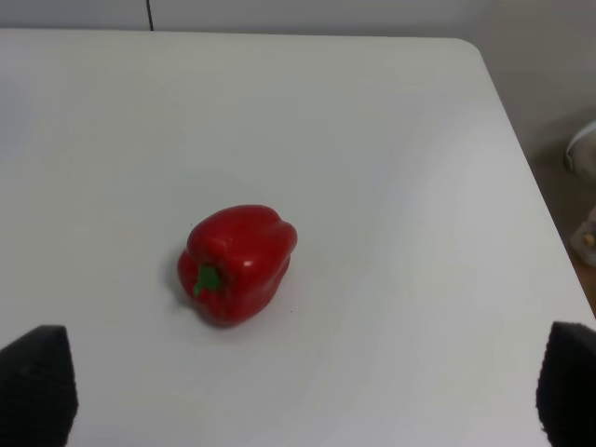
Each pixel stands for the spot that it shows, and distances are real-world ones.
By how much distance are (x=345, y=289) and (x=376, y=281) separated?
0.088 ft

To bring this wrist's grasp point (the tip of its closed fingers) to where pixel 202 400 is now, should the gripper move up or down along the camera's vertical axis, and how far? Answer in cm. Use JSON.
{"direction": "down", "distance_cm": 8.6}

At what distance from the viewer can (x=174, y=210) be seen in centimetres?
48.3

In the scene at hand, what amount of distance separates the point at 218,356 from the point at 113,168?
0.212 m

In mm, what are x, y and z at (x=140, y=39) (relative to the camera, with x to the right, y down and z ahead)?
(-176, -212, 641)

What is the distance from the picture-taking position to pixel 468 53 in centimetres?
67.3

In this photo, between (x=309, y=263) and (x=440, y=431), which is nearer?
(x=440, y=431)

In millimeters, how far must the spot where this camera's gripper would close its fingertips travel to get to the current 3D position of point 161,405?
285

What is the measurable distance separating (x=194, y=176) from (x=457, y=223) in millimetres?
240

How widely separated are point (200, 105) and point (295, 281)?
0.233m

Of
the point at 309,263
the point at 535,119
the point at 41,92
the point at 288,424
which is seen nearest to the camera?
the point at 288,424

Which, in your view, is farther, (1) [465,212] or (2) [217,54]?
(2) [217,54]

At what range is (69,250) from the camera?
0.447m

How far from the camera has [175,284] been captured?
435 mm

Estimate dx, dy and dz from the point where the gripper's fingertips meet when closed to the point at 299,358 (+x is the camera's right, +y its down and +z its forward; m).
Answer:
(-0.002, 0.064, 0.284)

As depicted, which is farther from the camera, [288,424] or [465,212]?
[465,212]

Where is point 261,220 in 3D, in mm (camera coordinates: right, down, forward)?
(-25, -5, 412)

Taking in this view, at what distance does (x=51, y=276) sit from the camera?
16.96 inches

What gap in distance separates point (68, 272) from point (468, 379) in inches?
12.16

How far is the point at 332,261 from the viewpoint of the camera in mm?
462

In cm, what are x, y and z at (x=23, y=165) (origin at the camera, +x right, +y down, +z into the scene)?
(-24.1, -5.5, 50.2)

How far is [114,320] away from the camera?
0.411 meters

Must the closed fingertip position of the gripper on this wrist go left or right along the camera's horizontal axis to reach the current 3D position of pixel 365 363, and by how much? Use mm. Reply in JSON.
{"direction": "right", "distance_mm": 46}

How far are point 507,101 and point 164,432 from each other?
66.2 cm

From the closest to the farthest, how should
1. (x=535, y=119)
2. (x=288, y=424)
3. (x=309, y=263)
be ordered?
(x=288, y=424) → (x=309, y=263) → (x=535, y=119)

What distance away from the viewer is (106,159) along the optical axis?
20.31 inches

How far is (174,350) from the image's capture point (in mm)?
400
